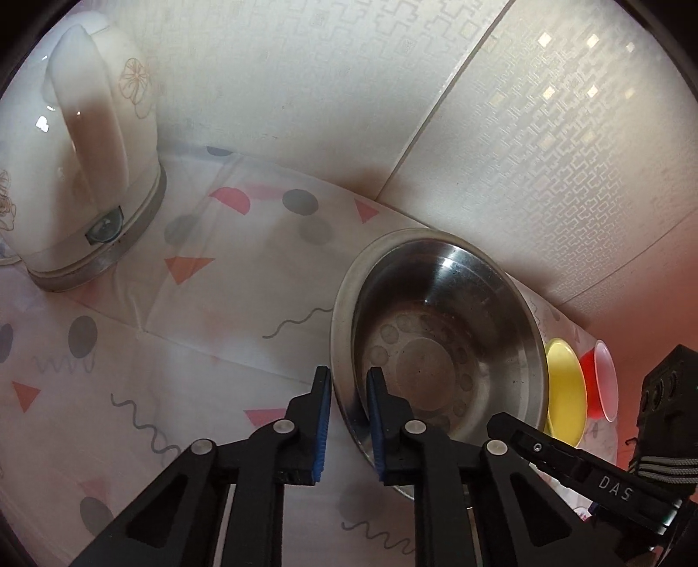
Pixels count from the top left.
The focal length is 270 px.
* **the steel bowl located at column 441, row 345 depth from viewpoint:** 8 in.
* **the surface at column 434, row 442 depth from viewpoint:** 3 in.
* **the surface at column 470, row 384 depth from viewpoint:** 8 in.
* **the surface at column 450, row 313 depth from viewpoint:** 8 in.
